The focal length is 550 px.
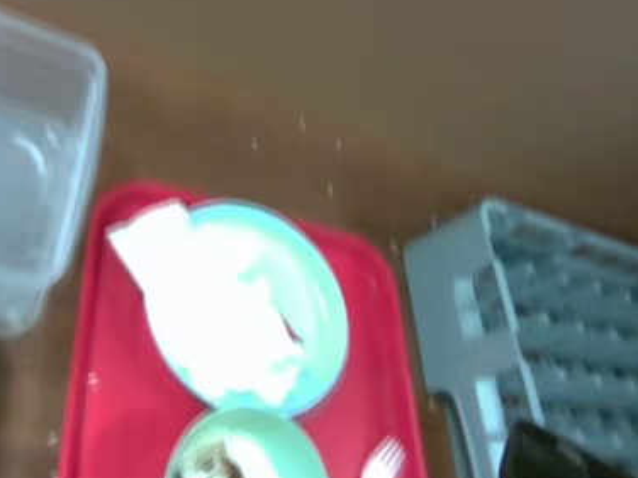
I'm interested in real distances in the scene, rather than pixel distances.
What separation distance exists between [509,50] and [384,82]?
12.5cm

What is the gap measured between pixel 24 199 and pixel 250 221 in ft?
0.621

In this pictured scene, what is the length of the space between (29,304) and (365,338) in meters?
0.308

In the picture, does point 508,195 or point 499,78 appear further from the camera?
point 508,195

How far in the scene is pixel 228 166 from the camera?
0.529 meters

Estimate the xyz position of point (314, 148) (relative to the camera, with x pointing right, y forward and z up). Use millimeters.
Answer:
(-7, 614, 99)

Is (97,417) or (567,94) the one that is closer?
(97,417)

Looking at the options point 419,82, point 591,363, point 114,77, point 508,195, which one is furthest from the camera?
point 508,195

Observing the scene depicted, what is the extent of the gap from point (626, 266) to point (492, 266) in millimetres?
289

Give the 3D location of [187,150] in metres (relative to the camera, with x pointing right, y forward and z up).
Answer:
(-0.125, 0.510, 0.084)

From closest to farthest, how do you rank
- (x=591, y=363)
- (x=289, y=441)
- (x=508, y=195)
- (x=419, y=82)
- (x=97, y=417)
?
1. (x=97, y=417)
2. (x=289, y=441)
3. (x=419, y=82)
4. (x=591, y=363)
5. (x=508, y=195)

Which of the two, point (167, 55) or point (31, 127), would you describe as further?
point (167, 55)

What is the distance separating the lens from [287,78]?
0.578 metres

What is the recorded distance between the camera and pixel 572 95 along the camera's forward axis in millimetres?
661

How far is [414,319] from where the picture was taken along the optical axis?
0.573m

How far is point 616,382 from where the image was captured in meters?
0.676

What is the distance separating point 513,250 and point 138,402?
437 mm

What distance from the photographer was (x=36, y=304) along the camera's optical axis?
12.43 inches

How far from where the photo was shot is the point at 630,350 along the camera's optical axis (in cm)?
73.0

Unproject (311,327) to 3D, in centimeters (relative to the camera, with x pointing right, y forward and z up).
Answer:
(-0.8, 48.2, -7.8)

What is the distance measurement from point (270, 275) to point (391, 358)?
0.139 m

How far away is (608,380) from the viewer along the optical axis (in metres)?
0.666

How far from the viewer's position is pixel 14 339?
345mm
